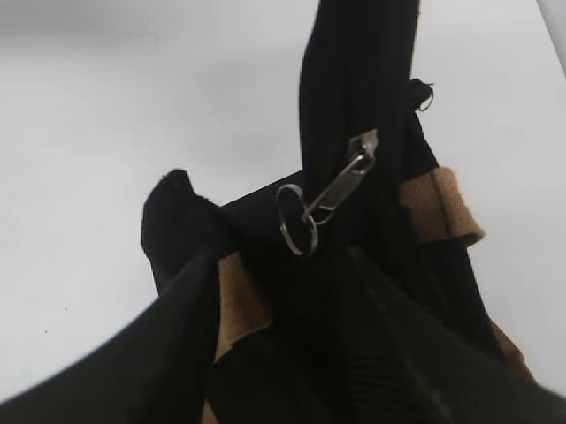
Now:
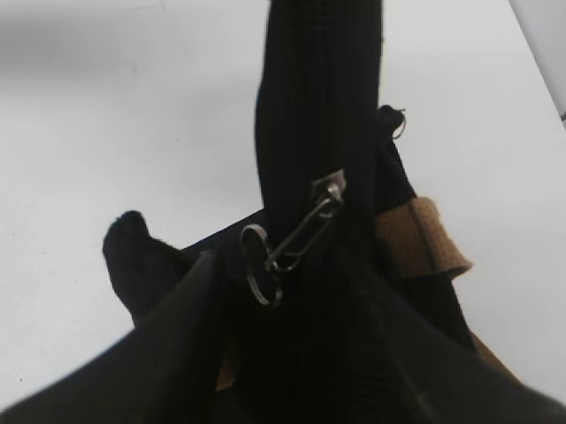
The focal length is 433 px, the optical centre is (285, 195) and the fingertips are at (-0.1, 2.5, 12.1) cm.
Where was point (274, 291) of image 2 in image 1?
[310, 241]
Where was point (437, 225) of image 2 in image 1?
[455, 193]
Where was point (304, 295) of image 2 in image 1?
[332, 249]
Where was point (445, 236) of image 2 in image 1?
[462, 203]
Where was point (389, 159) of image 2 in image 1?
[416, 128]
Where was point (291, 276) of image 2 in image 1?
[324, 229]
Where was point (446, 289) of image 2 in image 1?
[461, 255]
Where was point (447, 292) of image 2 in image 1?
[461, 259]
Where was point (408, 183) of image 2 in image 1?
[431, 153]
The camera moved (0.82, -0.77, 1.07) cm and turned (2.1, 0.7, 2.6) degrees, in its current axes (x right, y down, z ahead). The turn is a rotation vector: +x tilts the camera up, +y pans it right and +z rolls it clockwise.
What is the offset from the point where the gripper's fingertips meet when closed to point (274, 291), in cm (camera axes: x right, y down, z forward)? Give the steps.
In image 1: (310, 241)
Lens distortion: small
With the camera's turn undone = (310, 241) rotated by (-2.1, -0.7, -2.6) degrees = (307, 256)
Shift in y = 256 - 291 = -35 px
Pixels from centre = 256 - 195 = 61 px
Depth = (focal length · move down - pixels from centre · move ahead) / shift = (433 · (-0.77) - 61 · 1.07) / (-35) = (-333.41 - 65.27) / (-35) = -398.68 / (-35) = 11.4 cm
Right of the camera = (x - centre x) · depth / focal length = (274 - 285) · 11.4 / 433 = -0.3 cm
Down from the camera = (y - centre y) · depth / focal length = (291 - 195) · 11.4 / 433 = 2.5 cm
From the fingertips = (right, down, depth) - fingertips = (-0.3, 2.5, 11.4) - (-0.1, 2.5, 12.1) = (-0.2, 0.0, -0.7) cm
Between the fingers? yes
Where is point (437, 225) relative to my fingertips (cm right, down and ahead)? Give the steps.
In image 1: (455, 193)
Lens distortion: small
With the camera's turn undone = (455, 193) rotated by (-2.1, -0.7, -2.6) degrees = (449, 201)
Shift in y = 201 - 225 = -24 px
Pixels from centre = 201 - 195 = 6 px
Depth = (focal length · move down - pixels from centre · move ahead) / shift = (433 · (-0.77) - 6 · 1.07) / (-24) = (-333.41 - 6.42) / (-24) = -339.83 / (-24) = 14.2 cm
Right of the camera = (x - centre x) · depth / focal length = (437 - 285) · 14.2 / 433 = 5.0 cm
Down from the camera = (y - centre y) · depth / focal length = (225 - 195) · 14.2 / 433 = 1.0 cm
From the fingertips = (right, down, depth) - fingertips = (5.0, 1.0, 14.2) - (-0.1, 2.5, 12.1) = (5.1, -1.5, 2.1) cm
Between the fingers? no
